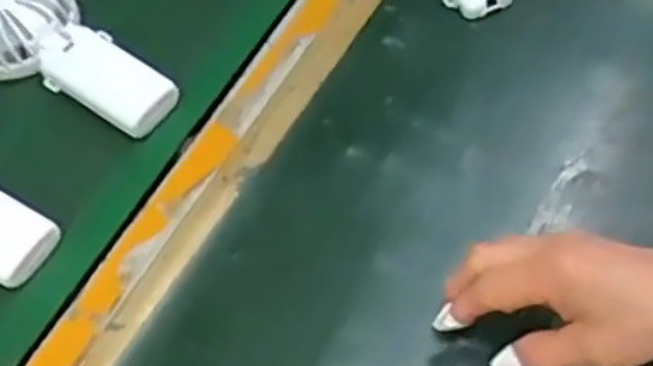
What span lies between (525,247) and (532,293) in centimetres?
2.9

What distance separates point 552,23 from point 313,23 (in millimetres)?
174

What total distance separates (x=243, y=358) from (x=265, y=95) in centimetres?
18.0

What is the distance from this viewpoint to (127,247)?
1.654 feet

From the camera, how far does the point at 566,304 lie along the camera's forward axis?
0.363 m

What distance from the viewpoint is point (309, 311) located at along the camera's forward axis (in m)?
0.480

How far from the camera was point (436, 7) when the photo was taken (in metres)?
0.577

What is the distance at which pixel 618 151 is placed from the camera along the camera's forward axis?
50.0cm

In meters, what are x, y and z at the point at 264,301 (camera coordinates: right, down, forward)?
(-0.036, 0.071, 0.482)

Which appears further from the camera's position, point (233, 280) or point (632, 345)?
point (233, 280)

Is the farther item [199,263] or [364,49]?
[364,49]

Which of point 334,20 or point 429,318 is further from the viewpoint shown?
point 334,20

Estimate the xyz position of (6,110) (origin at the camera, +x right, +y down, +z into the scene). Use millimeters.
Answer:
(-224, -52, 594)

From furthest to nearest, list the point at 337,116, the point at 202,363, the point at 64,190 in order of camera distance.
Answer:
the point at 64,190
the point at 337,116
the point at 202,363

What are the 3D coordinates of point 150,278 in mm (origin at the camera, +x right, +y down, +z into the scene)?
(-104, 57, 493)

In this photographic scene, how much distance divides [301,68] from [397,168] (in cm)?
10.2

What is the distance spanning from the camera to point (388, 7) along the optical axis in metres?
0.582

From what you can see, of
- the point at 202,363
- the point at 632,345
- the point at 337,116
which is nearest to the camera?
the point at 632,345

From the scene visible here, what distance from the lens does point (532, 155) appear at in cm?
50.8

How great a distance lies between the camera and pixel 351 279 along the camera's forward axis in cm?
48.7

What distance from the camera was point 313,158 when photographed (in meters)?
0.528

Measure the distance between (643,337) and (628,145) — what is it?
0.611ft

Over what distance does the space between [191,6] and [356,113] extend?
218 mm
